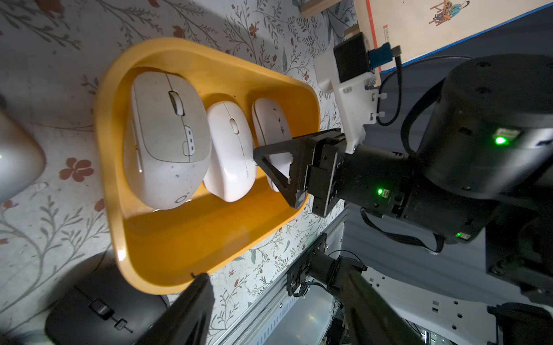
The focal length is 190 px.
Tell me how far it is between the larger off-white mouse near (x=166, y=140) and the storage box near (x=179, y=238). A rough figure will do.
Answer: around 4 in
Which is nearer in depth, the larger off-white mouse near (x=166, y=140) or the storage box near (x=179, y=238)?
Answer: the larger off-white mouse
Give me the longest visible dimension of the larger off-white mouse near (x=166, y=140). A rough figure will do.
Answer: around 4 in
